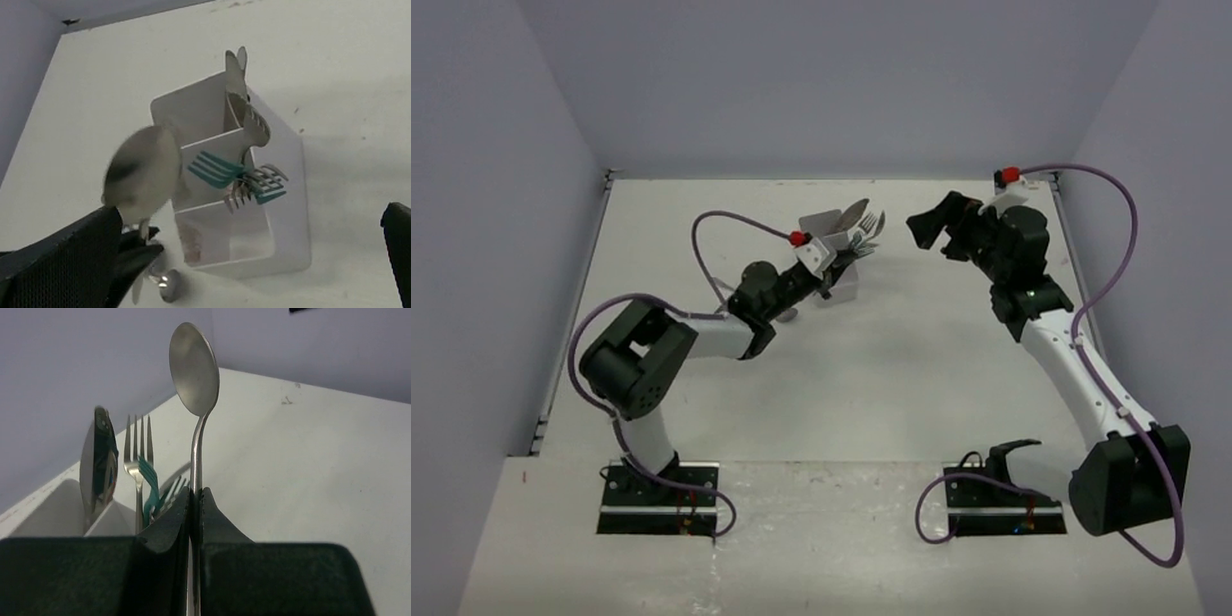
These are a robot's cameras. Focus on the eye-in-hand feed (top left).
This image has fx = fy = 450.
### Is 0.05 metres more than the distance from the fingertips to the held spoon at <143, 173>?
no

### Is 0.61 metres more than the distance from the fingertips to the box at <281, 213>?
yes

